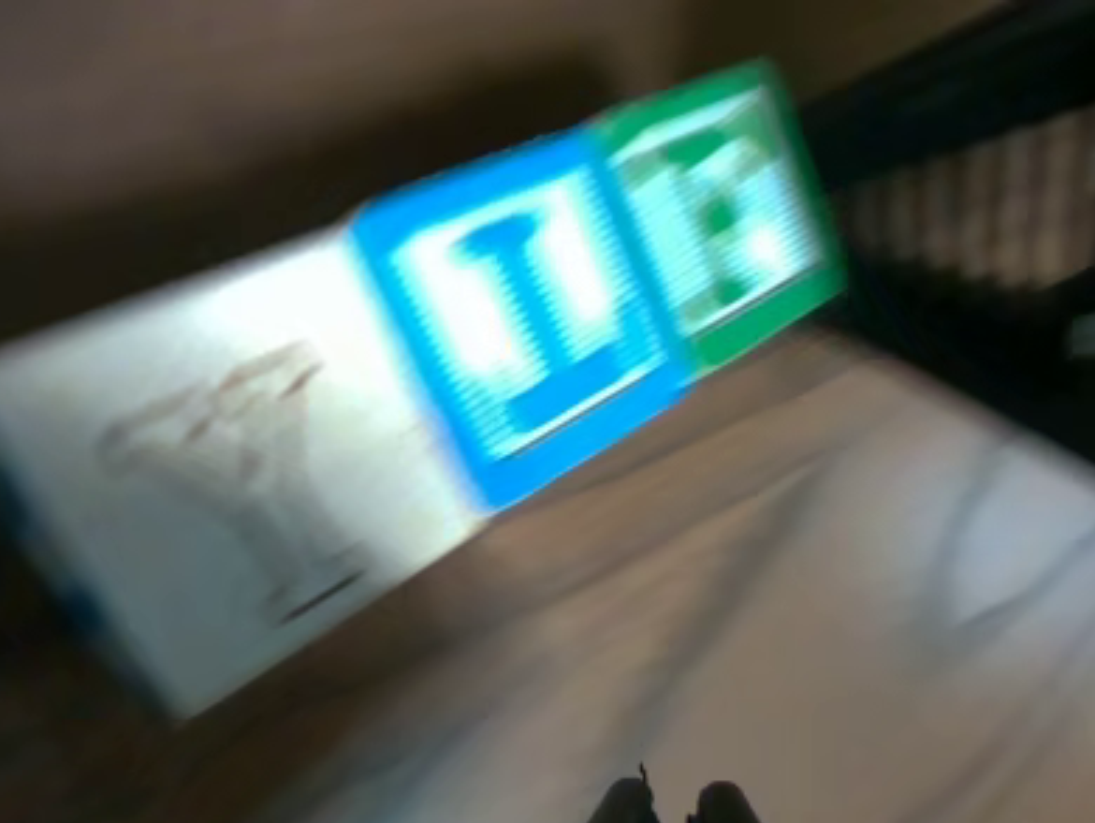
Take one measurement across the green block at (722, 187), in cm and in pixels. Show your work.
Physical size ≈ 3.1 cm
Endpoints: (680, 88), (782, 328)
Size in the image = √((782 − 680)² + (328 − 88)²) = 261 px
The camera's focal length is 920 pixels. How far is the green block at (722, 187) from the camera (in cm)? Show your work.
Distance from the camera = focal length × physical size ÷ size in the image = 920 × 3.1 ÷ 261 = 10.9 cm
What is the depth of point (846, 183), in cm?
12.3
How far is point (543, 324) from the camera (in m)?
0.09
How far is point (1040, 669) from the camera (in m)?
0.21
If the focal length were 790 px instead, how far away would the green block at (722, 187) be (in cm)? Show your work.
Distance from the camera = focal length × physical size ÷ size in the image = 790 × 3.1 ÷ 261 = 9.4 cm
